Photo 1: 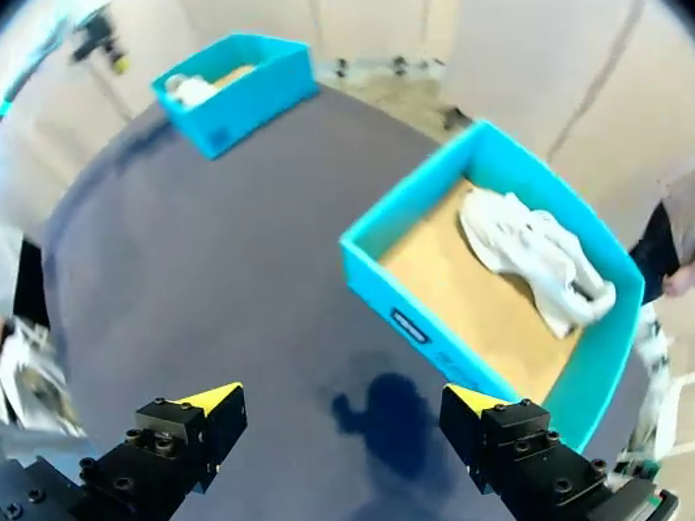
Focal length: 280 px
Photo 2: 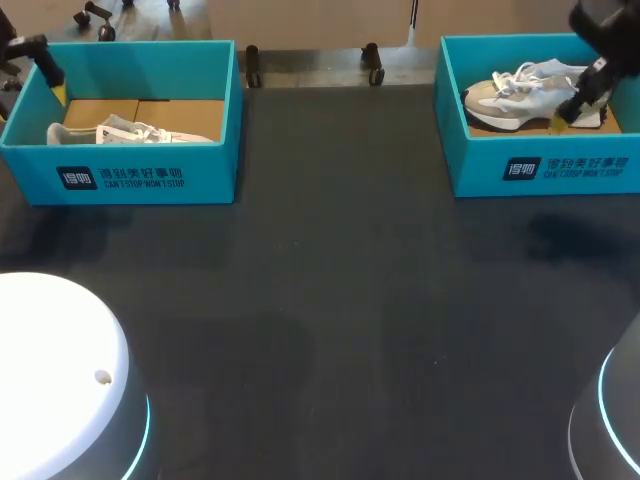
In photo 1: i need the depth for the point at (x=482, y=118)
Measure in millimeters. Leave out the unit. 1442
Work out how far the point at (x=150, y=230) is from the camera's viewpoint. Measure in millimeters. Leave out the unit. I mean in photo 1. 462
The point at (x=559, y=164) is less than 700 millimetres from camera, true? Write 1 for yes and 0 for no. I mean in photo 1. 0
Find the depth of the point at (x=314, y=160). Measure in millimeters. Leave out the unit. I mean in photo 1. 493
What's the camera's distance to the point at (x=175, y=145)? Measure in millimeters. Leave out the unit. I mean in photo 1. 560
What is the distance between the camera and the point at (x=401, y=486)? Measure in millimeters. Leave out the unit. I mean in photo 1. 280
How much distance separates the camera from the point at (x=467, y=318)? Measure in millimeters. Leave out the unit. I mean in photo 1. 365
